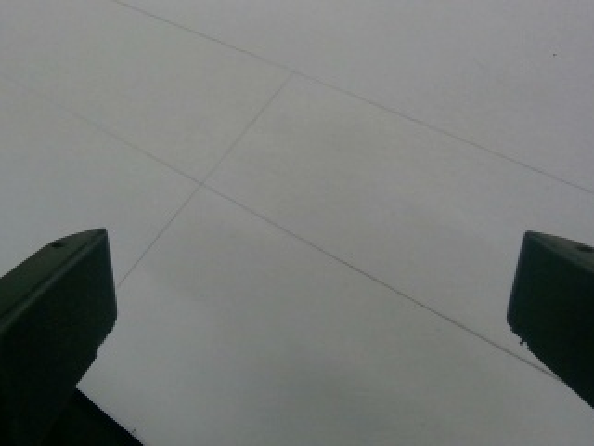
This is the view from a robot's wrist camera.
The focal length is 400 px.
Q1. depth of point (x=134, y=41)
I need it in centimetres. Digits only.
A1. 26

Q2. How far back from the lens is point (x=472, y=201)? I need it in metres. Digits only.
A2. 0.20

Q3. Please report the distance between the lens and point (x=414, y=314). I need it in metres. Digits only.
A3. 0.18

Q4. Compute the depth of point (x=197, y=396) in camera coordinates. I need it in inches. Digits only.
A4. 7

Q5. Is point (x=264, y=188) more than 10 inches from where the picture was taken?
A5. No

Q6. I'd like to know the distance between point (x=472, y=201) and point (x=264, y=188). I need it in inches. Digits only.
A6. 4

